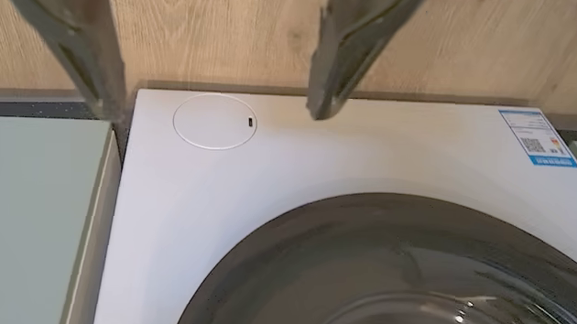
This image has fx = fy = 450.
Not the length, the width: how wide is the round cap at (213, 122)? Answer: 0.110m
